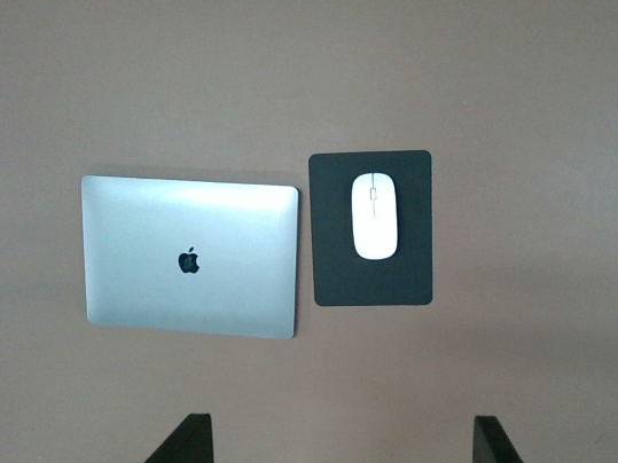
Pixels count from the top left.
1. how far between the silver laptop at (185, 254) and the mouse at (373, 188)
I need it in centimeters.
Approx. 27.7 cm.
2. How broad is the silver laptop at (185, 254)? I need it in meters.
Approx. 0.210 m.
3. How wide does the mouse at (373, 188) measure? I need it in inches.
Approx. 2.2 in.
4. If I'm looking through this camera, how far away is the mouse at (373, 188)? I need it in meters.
Approx. 0.575 m.
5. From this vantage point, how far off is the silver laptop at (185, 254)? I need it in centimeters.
Approx. 61.5 cm.
